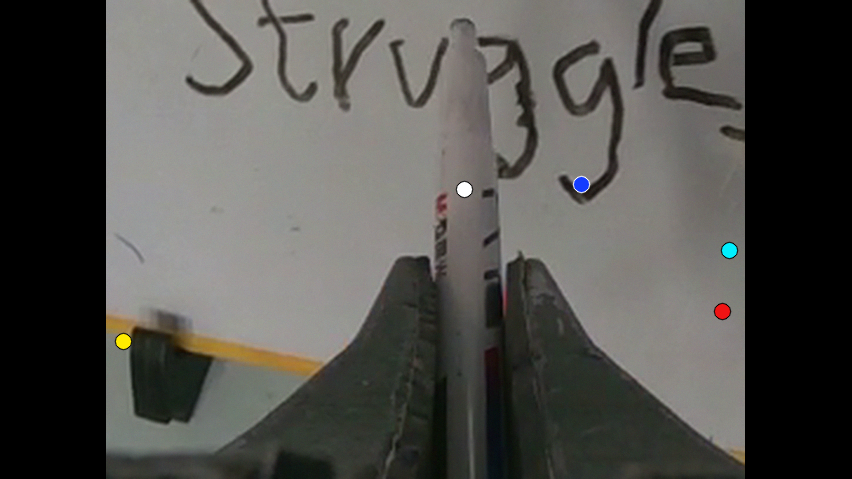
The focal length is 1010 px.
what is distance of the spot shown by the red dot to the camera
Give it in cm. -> about 25.5 centimetres
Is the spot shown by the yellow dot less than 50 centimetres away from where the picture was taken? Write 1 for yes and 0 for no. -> 1
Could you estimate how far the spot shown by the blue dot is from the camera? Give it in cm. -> about 25.5 centimetres
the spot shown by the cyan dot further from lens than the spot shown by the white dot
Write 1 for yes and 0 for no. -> 1
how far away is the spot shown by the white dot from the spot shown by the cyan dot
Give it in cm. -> about 12.4 centimetres
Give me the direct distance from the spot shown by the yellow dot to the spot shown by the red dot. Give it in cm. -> about 21.3 centimetres
